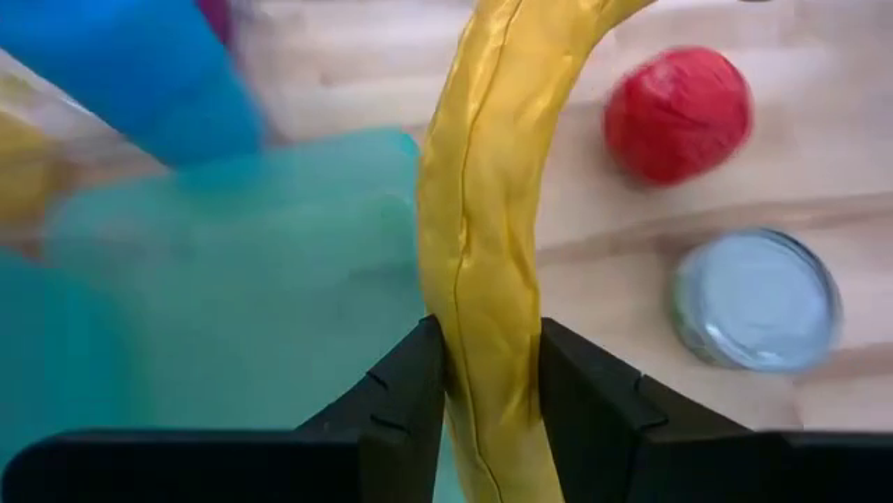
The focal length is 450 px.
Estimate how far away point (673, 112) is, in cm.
24.0
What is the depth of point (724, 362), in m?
0.260
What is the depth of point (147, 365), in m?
0.268
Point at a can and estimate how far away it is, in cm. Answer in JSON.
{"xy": [758, 309], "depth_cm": 26.2}
